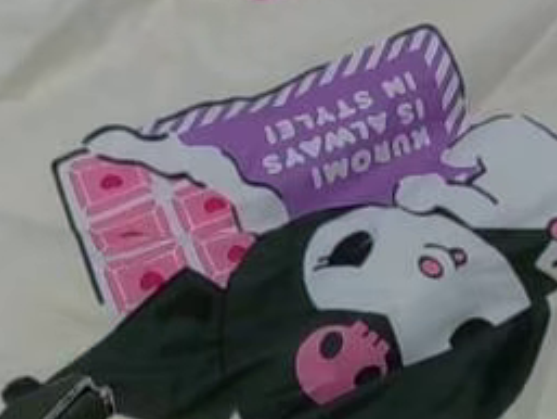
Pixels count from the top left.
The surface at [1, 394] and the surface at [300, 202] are 14.6 centimetres apart.
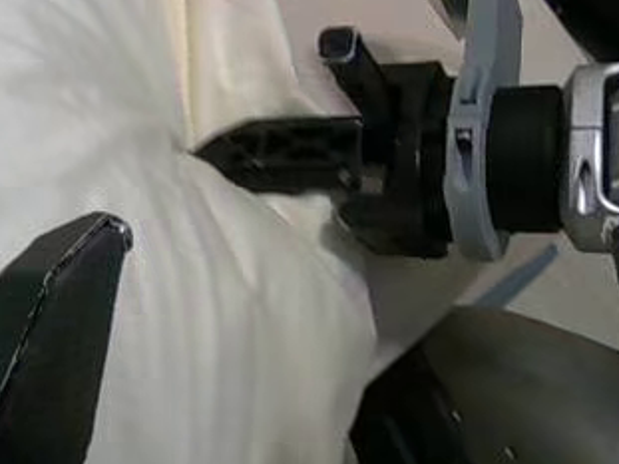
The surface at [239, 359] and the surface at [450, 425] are 19.1 centimetres apart.
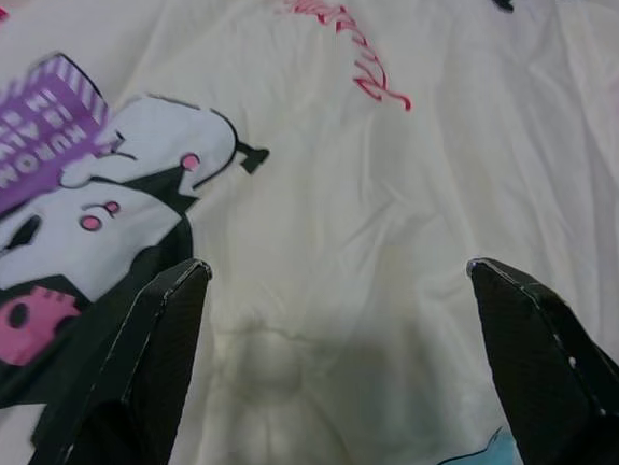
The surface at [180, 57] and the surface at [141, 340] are 25.4 centimetres apart.
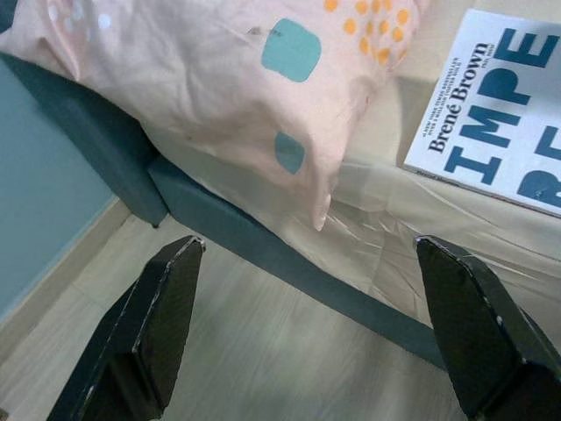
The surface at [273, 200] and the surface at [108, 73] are 22.8 centimetres apart.
